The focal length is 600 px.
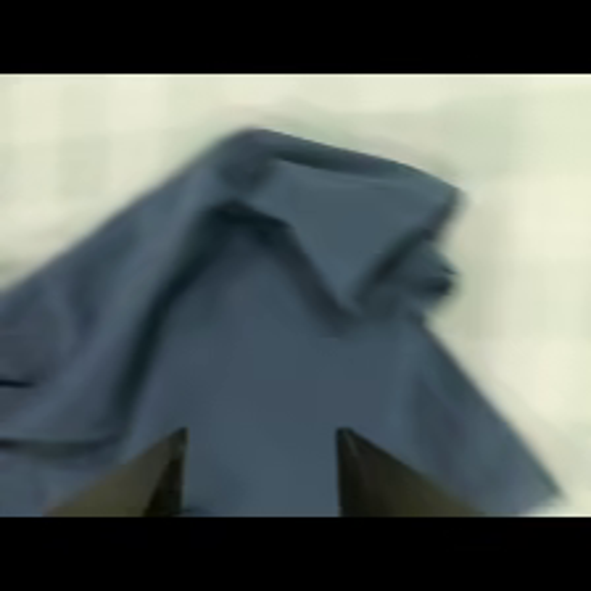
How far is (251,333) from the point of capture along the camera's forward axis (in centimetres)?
35.0

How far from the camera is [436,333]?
0.313 meters

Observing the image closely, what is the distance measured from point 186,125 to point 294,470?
0.212 metres

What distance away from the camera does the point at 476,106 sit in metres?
0.289

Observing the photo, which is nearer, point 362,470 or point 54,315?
point 362,470

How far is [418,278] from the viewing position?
1.013 ft

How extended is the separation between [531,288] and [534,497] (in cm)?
10.6

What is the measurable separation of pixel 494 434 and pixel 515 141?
5.68 inches

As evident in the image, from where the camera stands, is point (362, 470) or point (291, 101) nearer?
point (362, 470)

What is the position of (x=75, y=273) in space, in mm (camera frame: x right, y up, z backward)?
(-120, 36, -398)

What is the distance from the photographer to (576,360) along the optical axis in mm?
290

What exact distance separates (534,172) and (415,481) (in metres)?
0.195

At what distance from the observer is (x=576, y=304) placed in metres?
0.285

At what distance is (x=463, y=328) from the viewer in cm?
30.8

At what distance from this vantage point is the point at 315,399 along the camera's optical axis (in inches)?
13.37

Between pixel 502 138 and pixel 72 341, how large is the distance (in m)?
0.284

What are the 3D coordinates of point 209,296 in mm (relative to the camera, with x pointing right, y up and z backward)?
(-28, 19, -359)

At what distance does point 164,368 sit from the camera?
0.375 meters

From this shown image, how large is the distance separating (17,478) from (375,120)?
333 mm

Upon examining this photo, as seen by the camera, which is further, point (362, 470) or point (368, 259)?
point (368, 259)

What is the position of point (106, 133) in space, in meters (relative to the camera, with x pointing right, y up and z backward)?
(-0.094, 0.123, -0.381)
